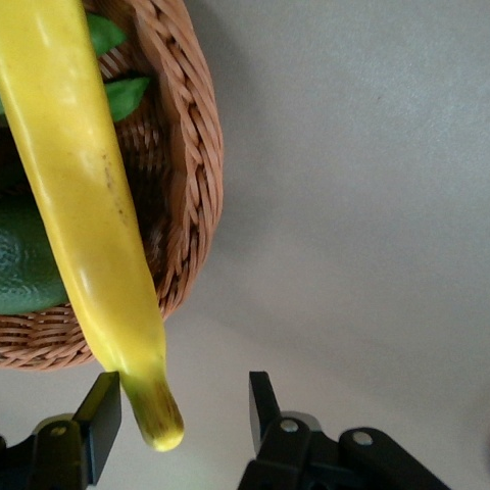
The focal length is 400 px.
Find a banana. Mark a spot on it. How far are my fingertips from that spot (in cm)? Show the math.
Where the fingertips would meet: at (183, 390), depth ≈ 16.4 cm
Banana: at (36, 45), depth ≈ 12.4 cm
Ahead = object depth - fingertip depth = 12.4 - 16.4 = -4.0 cm
Right of the fingertips ≈ -4.4 cm
Down from the fingertips ≈ -12.4 cm
Total distance = √(ahead² + right² + down²) = √((-4.0)² + (-4.4)² + (-12.4)²) = 13.8 cm
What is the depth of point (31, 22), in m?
0.122
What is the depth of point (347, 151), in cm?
21.7
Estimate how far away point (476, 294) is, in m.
0.251
